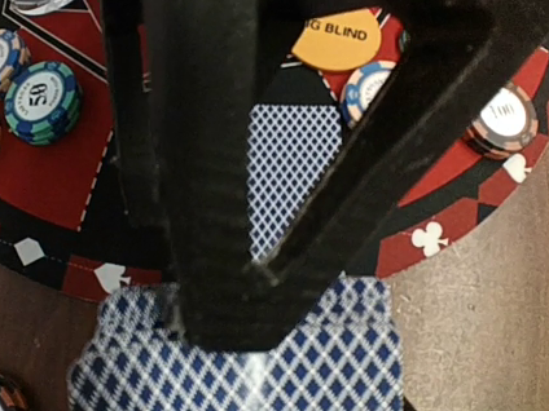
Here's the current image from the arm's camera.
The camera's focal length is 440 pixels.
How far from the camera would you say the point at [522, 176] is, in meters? Around 0.183 meters
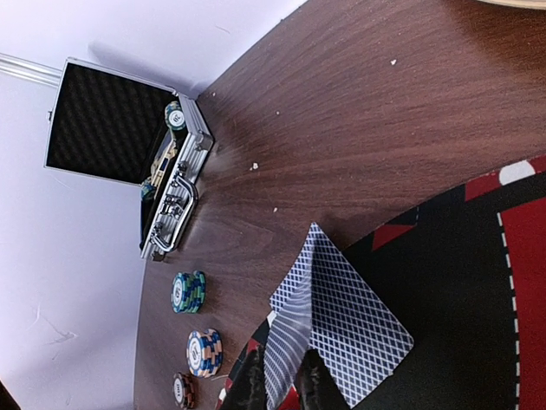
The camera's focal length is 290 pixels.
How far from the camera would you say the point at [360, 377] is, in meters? Around 0.111 meters
